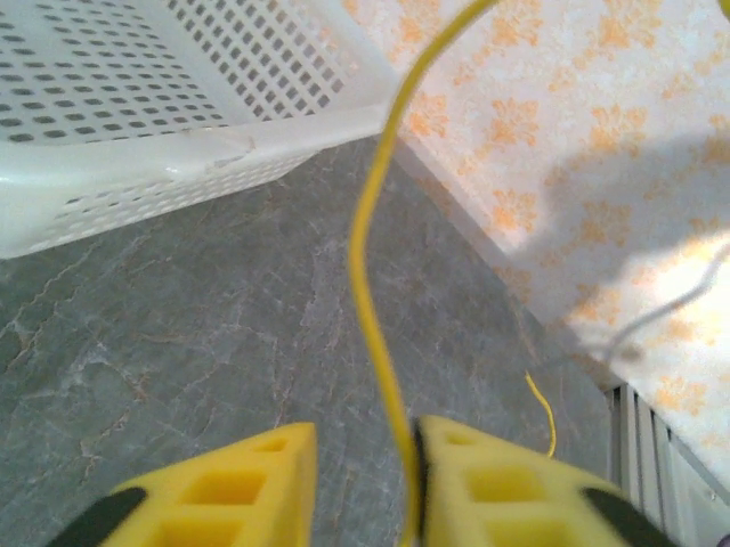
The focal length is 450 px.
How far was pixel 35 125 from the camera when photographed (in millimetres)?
226

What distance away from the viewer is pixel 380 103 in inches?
10.93

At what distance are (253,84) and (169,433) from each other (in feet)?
0.790

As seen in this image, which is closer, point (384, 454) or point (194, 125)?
point (384, 454)

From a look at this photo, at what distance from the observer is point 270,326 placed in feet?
0.847

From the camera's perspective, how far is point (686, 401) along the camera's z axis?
1.651ft

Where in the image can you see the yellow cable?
(358, 262)

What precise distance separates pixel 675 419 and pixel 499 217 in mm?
316

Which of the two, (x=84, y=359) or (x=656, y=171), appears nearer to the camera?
(x=84, y=359)

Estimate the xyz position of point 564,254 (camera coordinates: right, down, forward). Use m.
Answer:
(0.226, -0.022, 0.494)

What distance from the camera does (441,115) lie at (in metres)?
0.487

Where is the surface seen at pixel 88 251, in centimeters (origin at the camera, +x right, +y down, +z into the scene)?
(-13.1, -1.1, 21.5)

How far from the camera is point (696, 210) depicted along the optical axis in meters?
0.421

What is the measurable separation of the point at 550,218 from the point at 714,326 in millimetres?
198

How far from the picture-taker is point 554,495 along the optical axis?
0.062 m

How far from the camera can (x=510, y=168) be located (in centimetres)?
47.9

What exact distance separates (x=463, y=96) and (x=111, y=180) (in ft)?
1.381

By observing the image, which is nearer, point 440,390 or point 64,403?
point 64,403
